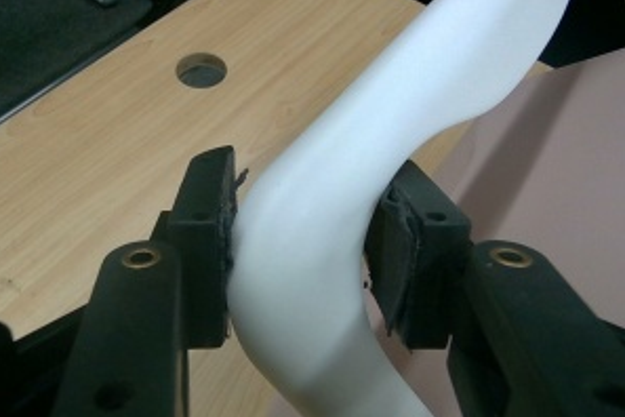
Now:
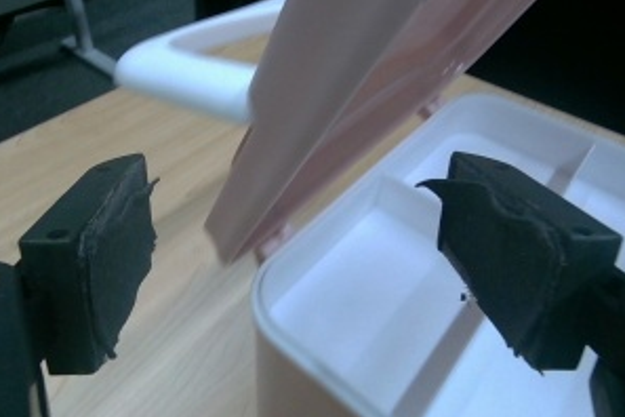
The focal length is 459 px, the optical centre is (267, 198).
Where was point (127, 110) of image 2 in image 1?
[108, 93]
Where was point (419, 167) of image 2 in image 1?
hidden
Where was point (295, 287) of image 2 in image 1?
hidden
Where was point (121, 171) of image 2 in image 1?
on the gripper
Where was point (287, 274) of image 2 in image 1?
hidden
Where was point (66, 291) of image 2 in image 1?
on the gripper
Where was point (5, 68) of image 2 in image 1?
out of view
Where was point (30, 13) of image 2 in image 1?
out of view
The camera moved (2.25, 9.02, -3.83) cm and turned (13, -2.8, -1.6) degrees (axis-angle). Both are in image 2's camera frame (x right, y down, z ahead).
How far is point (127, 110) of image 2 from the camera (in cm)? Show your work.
Same point in image 1: (108, 93)
Lens distortion: small
With the camera's turn undone = (108, 93) rotated by (-13, 2.8, 1.6) degrees = (138, 196)
Parallax in y = 196 - 110 = 86 px
Pixels from centre = 196 - 198 = -2 px
Depth = (focal length * move down - pixels from centre * move ahead) / parallax = (459 * 9.02 - (-2) * (-3.83)) / 86 = (4140.18 - 7.66) / 86 = 4132.52 / 86 = 48.1 cm
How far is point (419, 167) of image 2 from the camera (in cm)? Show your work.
Same point in image 1: hidden, so can't triangulate
Depth by eye ≈ 26.7 cm
